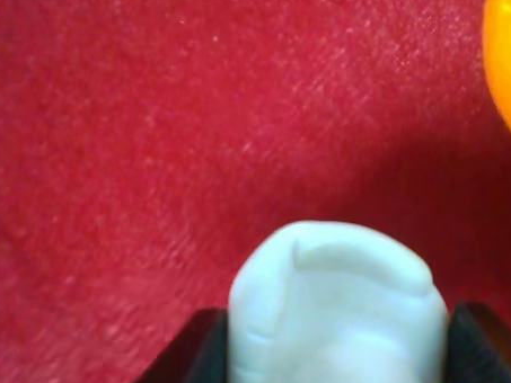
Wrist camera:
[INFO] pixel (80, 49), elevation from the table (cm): 0.0
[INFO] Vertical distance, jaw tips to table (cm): 4.8
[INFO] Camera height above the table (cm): 16.7
